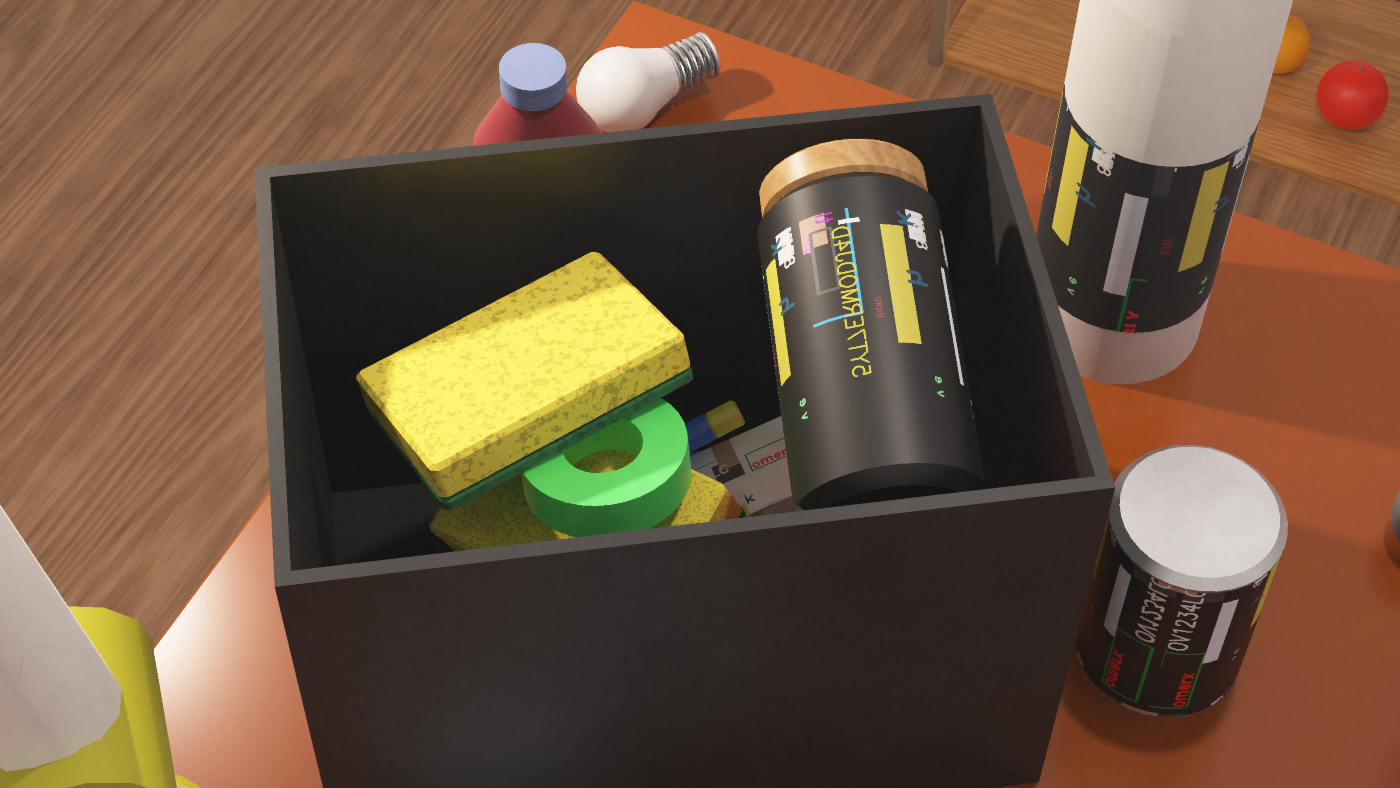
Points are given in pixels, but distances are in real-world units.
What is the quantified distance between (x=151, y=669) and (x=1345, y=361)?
0.61 m

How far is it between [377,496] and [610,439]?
0.20 m

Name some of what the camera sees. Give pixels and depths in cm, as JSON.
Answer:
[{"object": "can", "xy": [1180, 579], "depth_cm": 95.8}, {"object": "sponge", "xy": [524, 379], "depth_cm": 92.1}]

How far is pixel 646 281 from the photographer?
1021 millimetres

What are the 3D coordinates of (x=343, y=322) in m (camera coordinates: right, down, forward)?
(-0.153, -0.031, 1.012)

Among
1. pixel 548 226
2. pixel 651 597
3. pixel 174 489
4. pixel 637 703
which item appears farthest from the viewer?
pixel 174 489

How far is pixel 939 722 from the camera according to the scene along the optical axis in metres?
0.97

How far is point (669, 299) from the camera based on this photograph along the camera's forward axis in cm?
103.3

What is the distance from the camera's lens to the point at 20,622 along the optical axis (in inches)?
30.63

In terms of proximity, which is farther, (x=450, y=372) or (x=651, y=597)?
(x=450, y=372)

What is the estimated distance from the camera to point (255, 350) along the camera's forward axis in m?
2.35

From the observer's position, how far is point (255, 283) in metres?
2.40

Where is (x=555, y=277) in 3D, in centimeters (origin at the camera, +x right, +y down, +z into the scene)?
(-5.9, -4.8, 96.4)

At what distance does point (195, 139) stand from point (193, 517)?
1.622 feet

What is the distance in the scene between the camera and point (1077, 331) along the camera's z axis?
1136 mm

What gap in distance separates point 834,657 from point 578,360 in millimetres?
152

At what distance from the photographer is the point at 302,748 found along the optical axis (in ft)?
3.37

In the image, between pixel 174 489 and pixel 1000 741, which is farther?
pixel 174 489
